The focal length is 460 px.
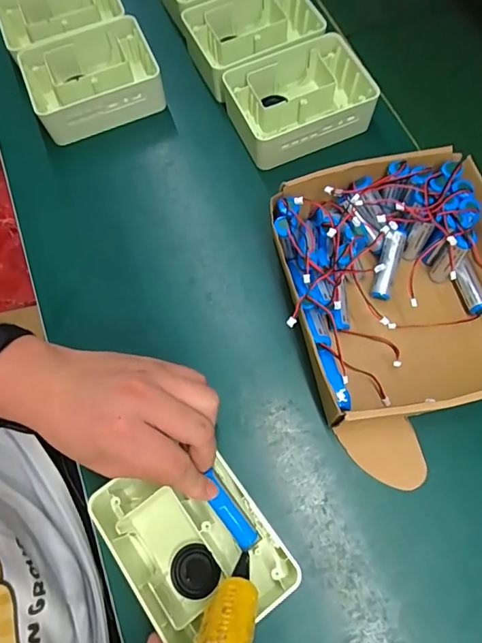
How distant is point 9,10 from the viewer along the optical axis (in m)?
0.557

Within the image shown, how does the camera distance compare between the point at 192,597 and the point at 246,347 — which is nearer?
the point at 192,597

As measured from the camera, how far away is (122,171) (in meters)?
0.525

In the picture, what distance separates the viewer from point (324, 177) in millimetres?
411

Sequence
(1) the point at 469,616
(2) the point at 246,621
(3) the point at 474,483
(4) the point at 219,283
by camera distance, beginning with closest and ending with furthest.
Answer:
(2) the point at 246,621 < (1) the point at 469,616 < (3) the point at 474,483 < (4) the point at 219,283

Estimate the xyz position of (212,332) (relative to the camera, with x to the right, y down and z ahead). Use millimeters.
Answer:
(-28, 11, 438)

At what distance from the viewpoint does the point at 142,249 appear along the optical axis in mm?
480

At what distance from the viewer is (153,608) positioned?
330 mm

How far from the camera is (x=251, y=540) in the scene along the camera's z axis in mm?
355

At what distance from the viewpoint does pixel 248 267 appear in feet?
1.540

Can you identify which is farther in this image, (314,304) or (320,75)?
(320,75)

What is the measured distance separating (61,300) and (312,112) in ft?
1.106

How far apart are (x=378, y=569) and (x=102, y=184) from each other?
0.471m

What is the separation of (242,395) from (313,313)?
9.8 centimetres

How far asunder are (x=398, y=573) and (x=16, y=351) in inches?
13.43

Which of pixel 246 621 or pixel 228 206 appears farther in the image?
pixel 228 206

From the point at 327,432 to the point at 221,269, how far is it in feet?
0.622

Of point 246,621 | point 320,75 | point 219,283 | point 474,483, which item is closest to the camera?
point 246,621

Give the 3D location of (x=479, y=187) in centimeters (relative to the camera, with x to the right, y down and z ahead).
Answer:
(20.8, -11.7, 39.9)

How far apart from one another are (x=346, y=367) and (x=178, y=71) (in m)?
0.451

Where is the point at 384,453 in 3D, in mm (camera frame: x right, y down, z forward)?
(123, 113, 391)

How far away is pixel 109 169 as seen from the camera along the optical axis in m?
0.528

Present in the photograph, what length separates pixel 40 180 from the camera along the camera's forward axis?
1.734 ft
